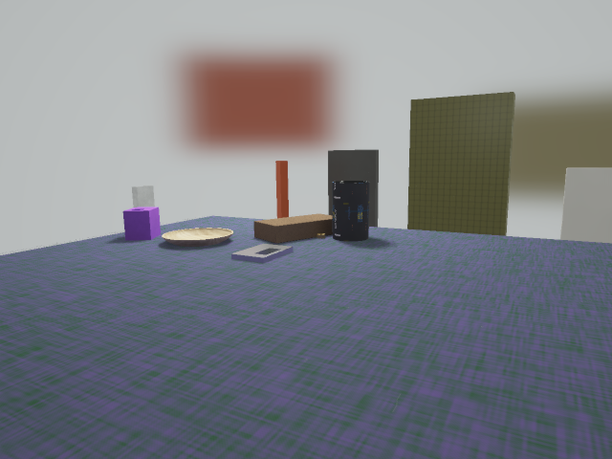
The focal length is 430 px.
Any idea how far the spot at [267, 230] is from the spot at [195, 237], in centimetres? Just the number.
15.8
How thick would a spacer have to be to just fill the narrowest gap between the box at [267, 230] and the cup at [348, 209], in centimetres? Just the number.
1.4
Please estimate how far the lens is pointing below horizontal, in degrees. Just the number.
10
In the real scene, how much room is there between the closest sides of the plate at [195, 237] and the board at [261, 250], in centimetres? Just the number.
8.6
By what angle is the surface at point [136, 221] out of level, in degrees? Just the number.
90
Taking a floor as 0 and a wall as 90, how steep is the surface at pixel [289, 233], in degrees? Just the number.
90
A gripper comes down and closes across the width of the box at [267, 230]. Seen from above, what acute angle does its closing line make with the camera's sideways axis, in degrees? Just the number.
54
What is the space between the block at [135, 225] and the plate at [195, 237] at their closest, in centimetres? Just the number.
4.1
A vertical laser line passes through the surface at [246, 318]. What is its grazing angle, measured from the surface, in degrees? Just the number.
90
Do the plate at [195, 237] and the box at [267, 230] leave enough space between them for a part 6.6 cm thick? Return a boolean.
False
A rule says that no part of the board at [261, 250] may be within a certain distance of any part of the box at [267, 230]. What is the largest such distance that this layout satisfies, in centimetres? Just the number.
4.7
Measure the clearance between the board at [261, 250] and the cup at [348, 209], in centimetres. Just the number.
13.1
